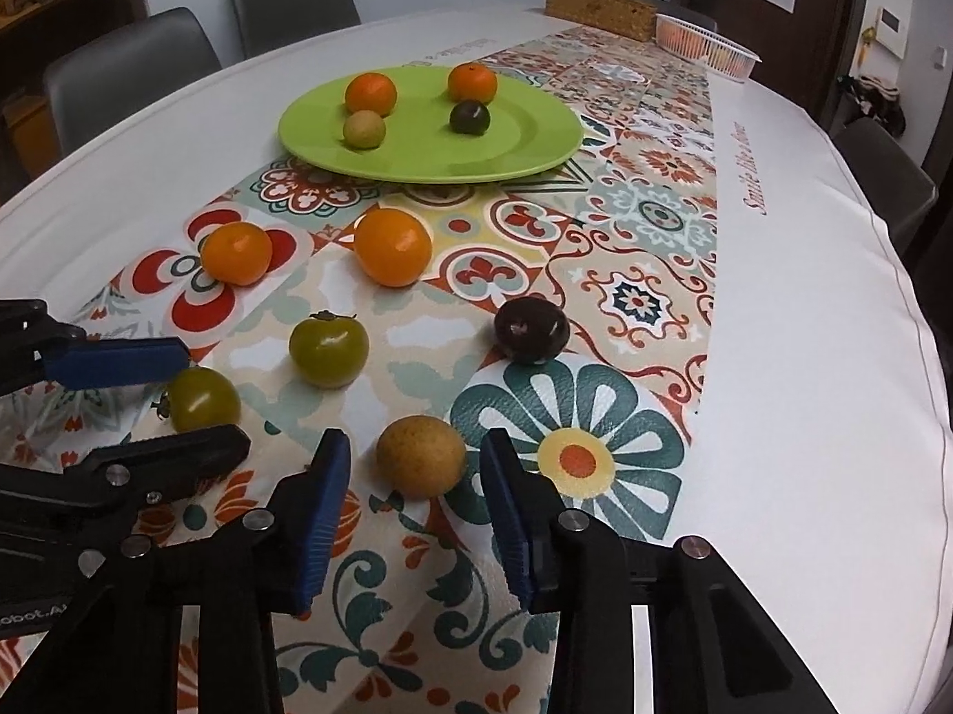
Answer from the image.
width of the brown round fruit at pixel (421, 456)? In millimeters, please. 26 millimeters
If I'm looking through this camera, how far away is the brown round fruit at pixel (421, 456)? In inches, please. 4.5 inches
